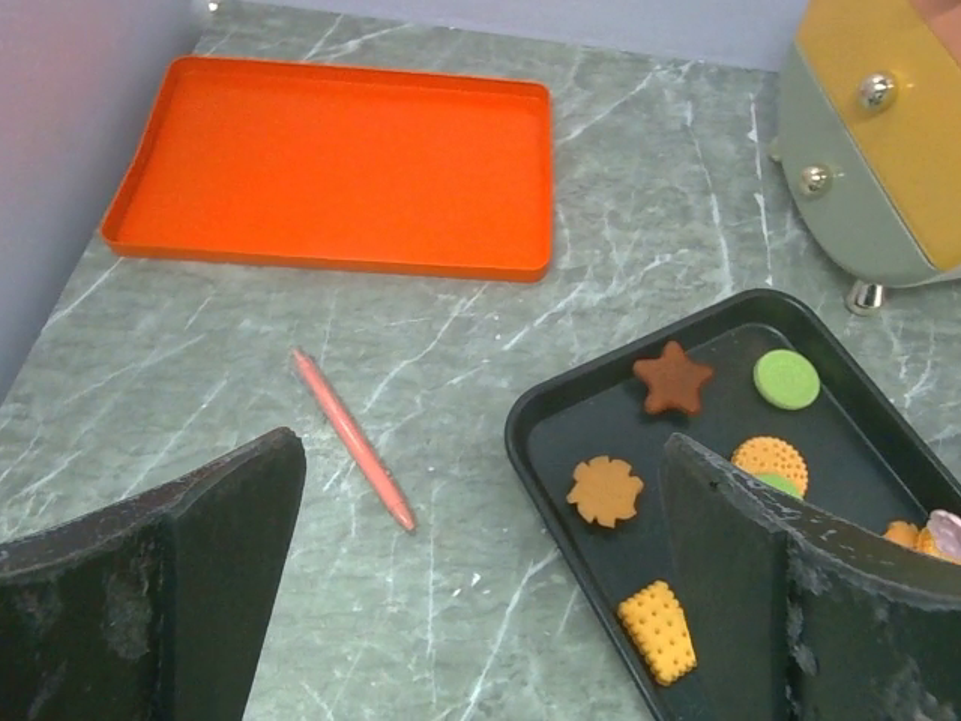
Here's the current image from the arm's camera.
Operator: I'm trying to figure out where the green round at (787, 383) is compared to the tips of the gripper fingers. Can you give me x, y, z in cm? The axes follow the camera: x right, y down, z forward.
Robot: (19.7, -0.5, 28.9)
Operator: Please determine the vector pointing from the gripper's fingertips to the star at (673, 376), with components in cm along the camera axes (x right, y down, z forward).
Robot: (11.6, -1.0, 27.5)
